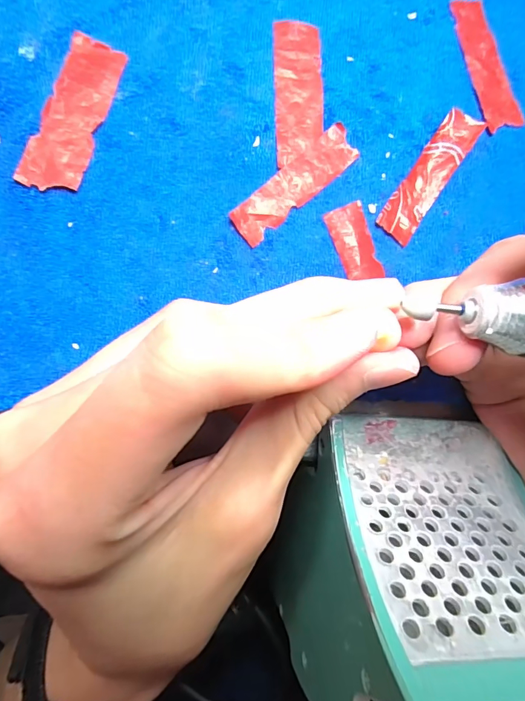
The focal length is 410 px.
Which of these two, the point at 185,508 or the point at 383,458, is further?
the point at 383,458

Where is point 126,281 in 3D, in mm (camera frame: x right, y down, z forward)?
(-50, -25, 150)

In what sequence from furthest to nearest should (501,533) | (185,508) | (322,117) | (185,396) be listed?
(322,117), (501,533), (185,508), (185,396)

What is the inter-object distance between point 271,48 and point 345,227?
0.08 m

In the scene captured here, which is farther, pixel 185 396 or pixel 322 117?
pixel 322 117

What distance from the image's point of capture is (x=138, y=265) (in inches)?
5.96

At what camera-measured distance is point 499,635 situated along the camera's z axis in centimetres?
11.5

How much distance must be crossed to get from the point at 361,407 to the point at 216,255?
8.4 cm

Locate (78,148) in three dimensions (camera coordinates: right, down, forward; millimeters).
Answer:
(-66, -72, 147)

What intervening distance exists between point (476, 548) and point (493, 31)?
212 millimetres

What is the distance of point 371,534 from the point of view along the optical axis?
0.14 meters

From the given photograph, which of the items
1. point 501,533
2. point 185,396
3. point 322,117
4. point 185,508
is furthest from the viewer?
point 322,117

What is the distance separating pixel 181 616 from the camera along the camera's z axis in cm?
10.7

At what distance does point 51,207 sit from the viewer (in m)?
0.14

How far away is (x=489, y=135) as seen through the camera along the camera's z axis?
177 mm

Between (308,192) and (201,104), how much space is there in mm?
52

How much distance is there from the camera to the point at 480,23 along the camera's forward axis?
0.18 meters

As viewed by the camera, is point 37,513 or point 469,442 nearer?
point 37,513

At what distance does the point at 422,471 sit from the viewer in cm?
15.9

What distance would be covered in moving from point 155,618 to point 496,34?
0.26 meters

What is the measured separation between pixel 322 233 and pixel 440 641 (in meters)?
0.14

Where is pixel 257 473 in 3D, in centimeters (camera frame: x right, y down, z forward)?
(-0.1, 3.2, 10.7)

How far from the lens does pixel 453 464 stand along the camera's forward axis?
162 mm
